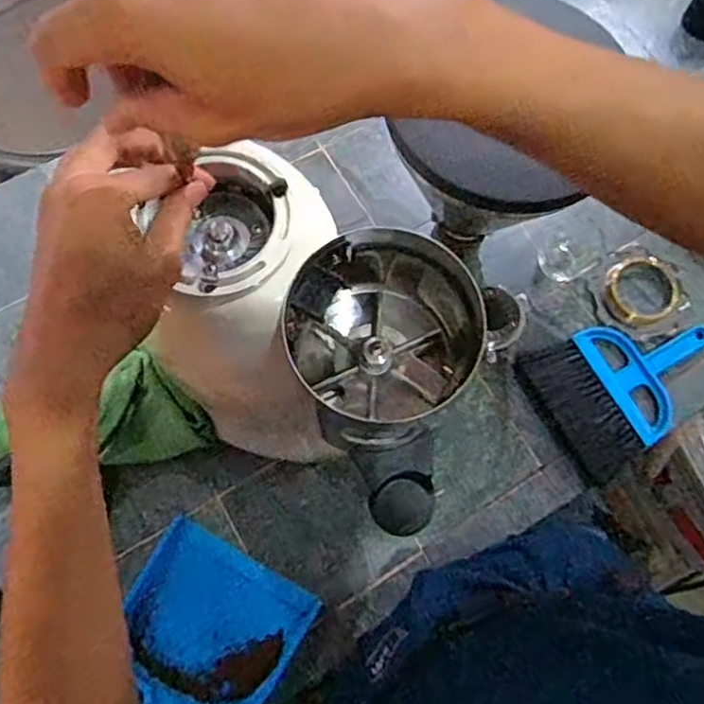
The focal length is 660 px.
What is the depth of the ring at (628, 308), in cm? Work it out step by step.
Endpoints: (604, 296), (685, 296)
True span: about 9.1 cm
Apparent span = 685 - 604 = 81 px
Depth = focal length * true span / apparent span = 660 * 9.1 / 81 = 74.1 cm
